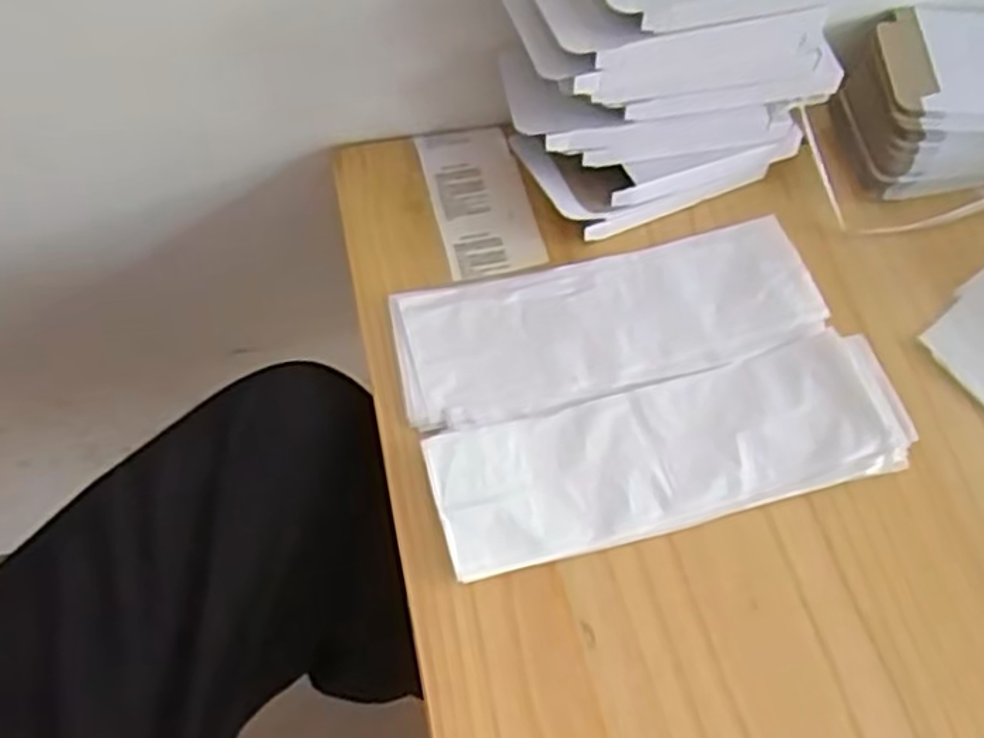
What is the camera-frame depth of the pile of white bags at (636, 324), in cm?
54.4
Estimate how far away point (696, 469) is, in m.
0.498
